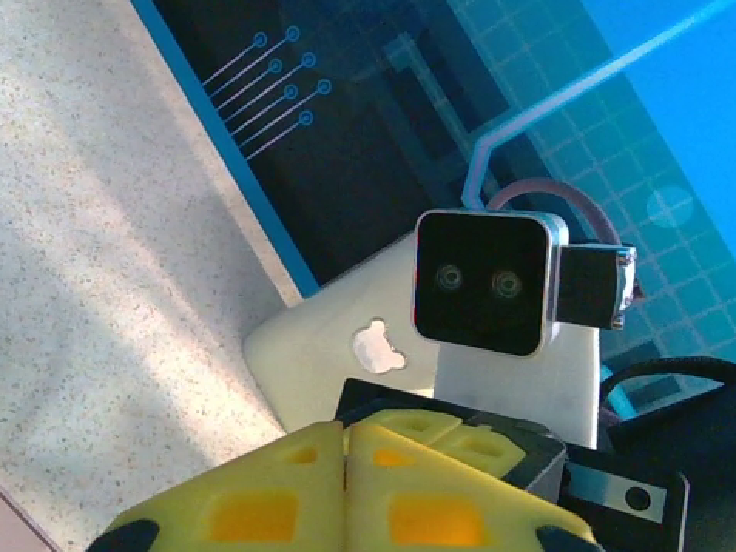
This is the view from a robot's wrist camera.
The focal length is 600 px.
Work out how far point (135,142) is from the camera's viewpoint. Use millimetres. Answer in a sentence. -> I'd estimate 544 mm.
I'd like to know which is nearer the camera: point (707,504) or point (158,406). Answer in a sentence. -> Point (707,504) is the nearer one.
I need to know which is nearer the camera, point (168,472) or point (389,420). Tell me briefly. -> Point (389,420), it seems.
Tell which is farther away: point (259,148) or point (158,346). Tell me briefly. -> Probably point (259,148).
